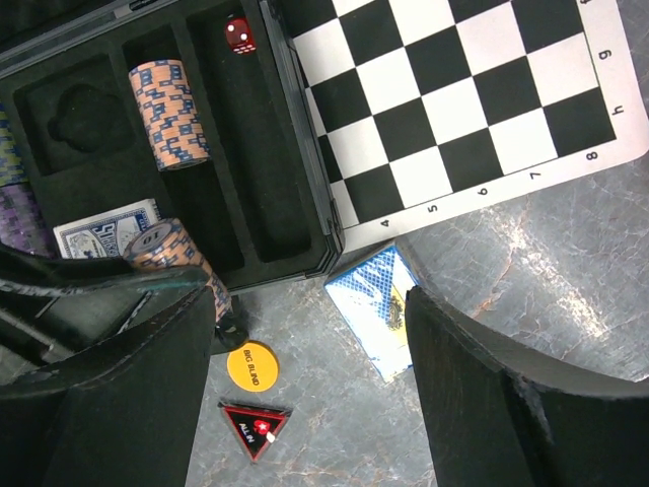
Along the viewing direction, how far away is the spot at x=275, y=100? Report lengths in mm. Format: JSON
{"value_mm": 291}
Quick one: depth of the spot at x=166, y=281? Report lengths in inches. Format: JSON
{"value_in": 9.9}
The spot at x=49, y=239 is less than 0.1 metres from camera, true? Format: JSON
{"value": false}
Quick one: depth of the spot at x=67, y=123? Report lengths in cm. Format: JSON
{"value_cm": 34.6}
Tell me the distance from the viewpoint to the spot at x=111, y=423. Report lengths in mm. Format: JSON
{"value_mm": 72}
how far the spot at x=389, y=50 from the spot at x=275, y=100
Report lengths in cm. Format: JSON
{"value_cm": 9.6}
